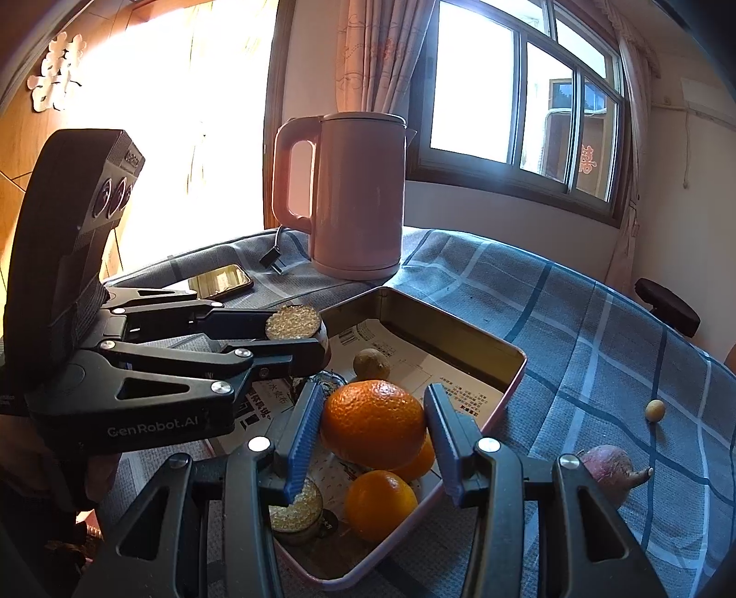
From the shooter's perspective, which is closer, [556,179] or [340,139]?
[340,139]

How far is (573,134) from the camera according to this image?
3.683 feet

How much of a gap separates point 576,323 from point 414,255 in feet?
0.881

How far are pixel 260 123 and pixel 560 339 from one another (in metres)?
1.109

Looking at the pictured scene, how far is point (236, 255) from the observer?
392mm

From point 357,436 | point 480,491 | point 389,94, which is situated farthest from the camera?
point 389,94

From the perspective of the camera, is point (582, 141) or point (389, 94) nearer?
point (389, 94)

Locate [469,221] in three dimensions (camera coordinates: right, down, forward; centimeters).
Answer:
(45.7, -44.7, 120.9)

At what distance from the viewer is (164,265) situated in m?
0.333

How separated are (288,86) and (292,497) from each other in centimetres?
114.9

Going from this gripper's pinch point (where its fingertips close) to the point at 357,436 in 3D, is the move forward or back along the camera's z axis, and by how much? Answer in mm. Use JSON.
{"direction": "back", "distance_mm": 31}

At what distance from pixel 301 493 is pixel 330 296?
24.4cm

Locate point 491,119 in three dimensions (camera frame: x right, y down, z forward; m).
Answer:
(0.591, -0.970, 1.048)

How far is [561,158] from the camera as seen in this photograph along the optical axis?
1238mm

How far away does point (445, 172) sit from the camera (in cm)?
106.2

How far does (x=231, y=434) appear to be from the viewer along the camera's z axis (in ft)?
0.528

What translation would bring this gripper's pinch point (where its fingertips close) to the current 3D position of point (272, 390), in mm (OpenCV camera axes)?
(-75, 18, 68)

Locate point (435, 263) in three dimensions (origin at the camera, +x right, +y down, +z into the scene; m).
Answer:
(0.096, -0.080, 0.413)

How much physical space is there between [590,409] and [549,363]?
0.238ft

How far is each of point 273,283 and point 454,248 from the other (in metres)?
0.272

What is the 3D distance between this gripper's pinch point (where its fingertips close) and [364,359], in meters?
0.083

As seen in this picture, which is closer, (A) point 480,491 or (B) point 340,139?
(A) point 480,491

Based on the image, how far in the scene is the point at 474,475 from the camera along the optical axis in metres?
0.067

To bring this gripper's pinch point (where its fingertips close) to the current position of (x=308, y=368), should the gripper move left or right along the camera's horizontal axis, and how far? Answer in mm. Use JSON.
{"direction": "left", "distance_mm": 33}

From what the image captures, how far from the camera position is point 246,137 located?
1089 mm

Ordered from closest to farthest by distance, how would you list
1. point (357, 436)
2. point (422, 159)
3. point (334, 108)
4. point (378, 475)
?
1. point (357, 436)
2. point (378, 475)
3. point (334, 108)
4. point (422, 159)

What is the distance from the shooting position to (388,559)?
0.107 m
